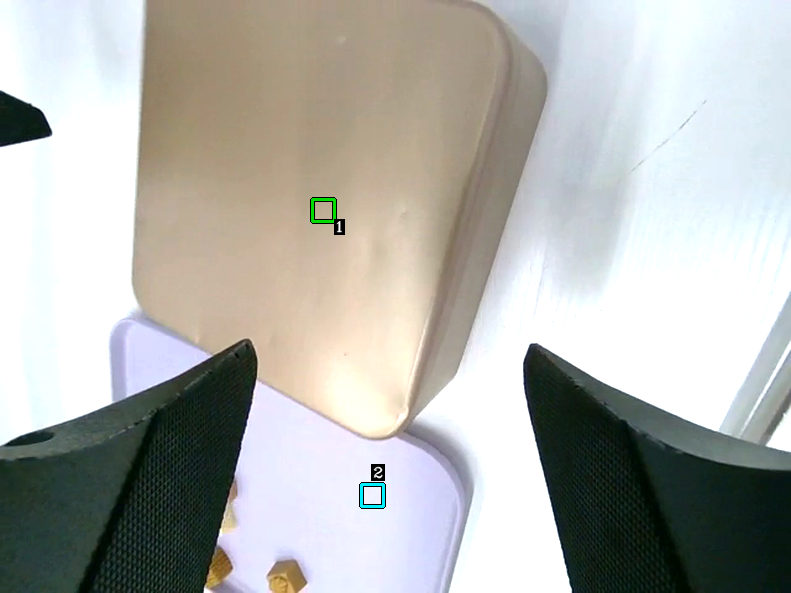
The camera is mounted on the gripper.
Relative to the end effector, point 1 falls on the left.
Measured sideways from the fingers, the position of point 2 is 0.5 inches left.
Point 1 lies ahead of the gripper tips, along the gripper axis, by 3.0 inches.
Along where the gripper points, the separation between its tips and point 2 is 0.7 inches.
